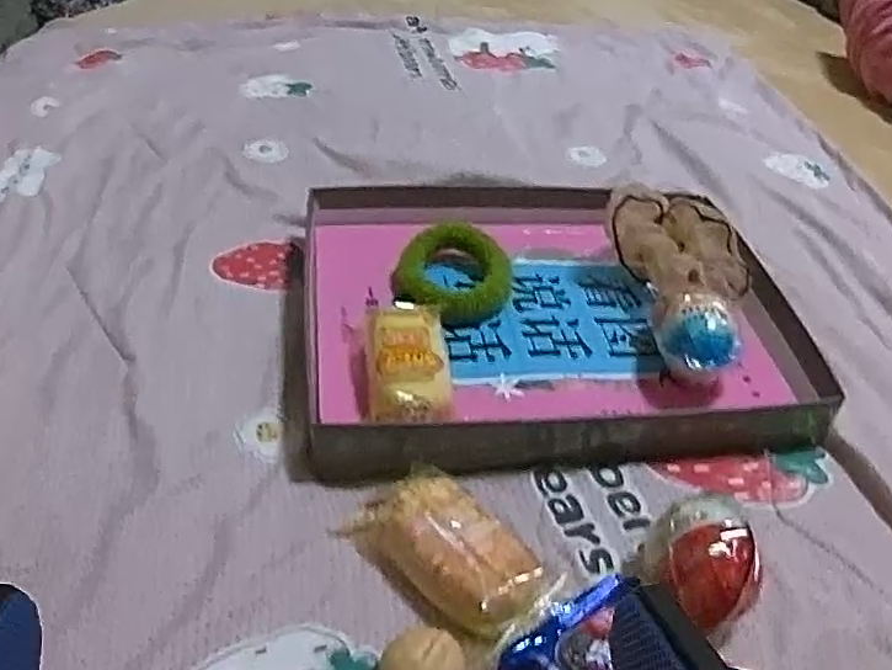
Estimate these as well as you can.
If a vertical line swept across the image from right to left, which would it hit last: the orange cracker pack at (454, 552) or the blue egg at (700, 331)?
the orange cracker pack
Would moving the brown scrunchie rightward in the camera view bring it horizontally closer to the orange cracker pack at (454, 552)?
no
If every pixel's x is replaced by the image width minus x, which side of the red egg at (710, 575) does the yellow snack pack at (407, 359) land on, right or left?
right
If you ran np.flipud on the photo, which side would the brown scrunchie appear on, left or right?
right
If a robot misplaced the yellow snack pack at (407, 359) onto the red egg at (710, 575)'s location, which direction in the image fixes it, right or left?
left
